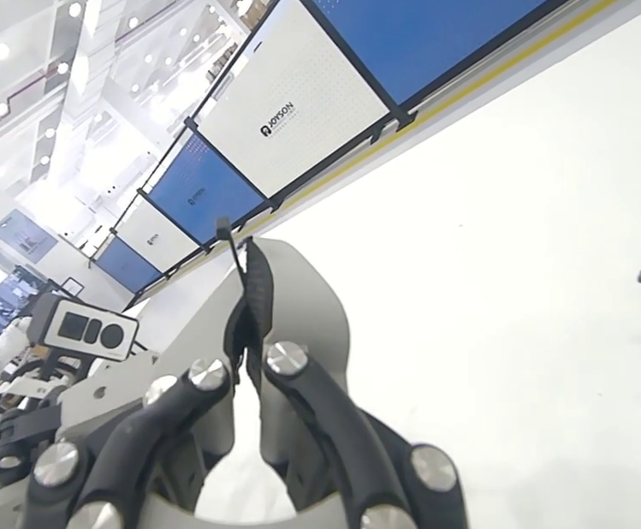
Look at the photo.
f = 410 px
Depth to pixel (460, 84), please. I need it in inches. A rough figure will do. 90 in
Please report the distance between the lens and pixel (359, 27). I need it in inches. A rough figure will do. 88 in
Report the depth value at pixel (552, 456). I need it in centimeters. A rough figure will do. 20 cm
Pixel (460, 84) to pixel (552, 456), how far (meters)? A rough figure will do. 2.44 m
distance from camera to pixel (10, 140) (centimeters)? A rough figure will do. 580 cm
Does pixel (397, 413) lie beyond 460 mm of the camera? no
